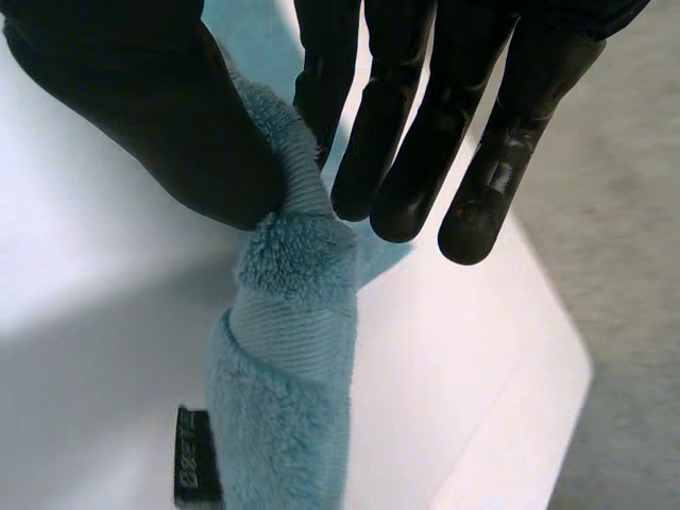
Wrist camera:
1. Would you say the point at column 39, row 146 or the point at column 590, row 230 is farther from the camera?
The point at column 590, row 230.
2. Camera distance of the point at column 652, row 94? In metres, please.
0.55 m.
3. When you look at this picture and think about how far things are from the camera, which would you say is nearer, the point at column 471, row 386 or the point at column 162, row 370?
The point at column 162, row 370.
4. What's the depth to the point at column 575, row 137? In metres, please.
0.62 m.
